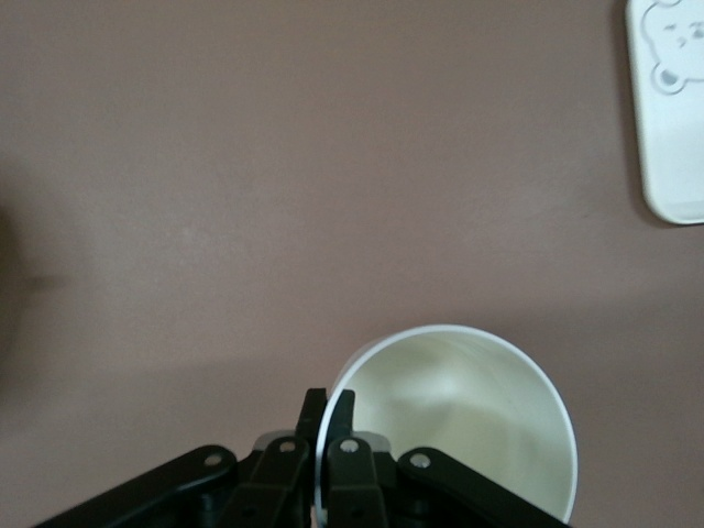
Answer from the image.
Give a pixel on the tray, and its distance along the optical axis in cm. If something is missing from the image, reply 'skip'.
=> (664, 122), 37.4 cm
